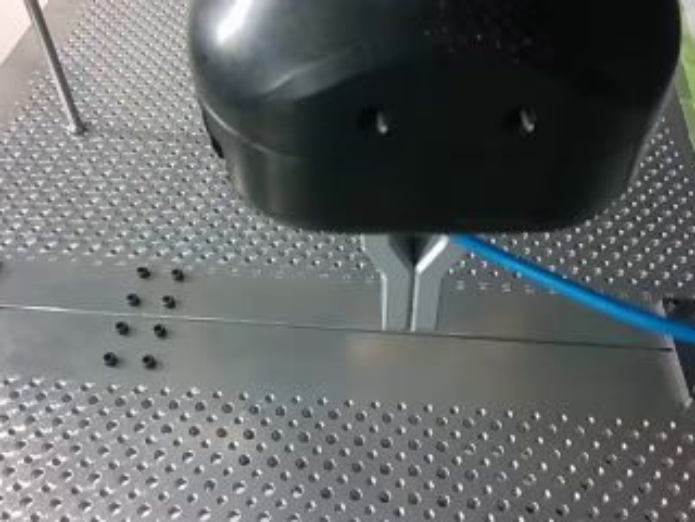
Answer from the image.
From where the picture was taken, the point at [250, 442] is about 47.3 centimeters away.
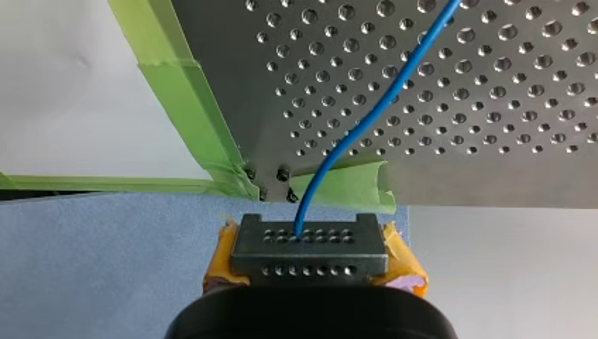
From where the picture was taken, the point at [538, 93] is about 25.0 centimeters away.
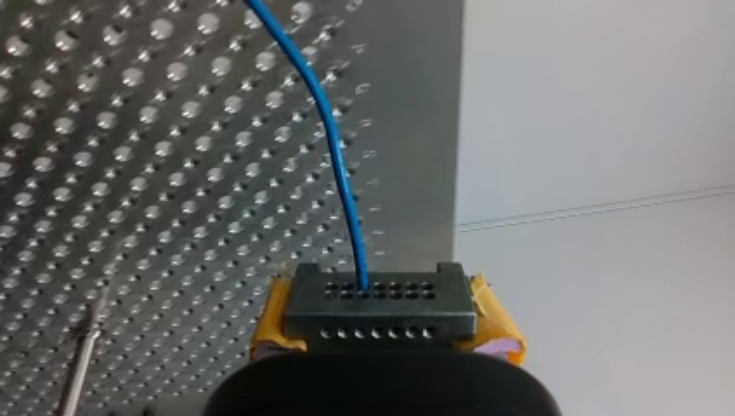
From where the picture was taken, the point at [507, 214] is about 123.7 centimeters away.
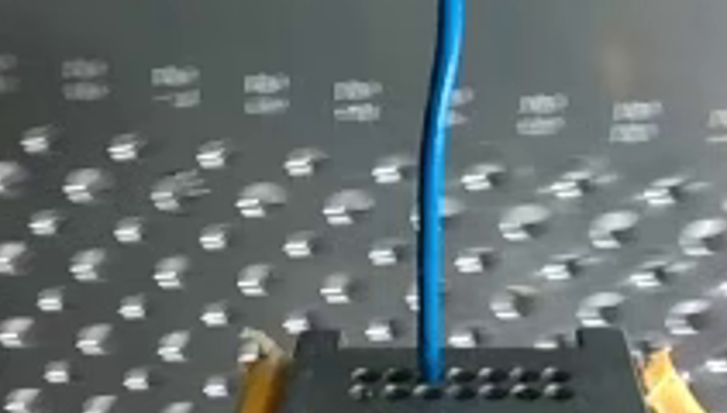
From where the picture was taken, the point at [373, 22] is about 21.8 centimeters away.
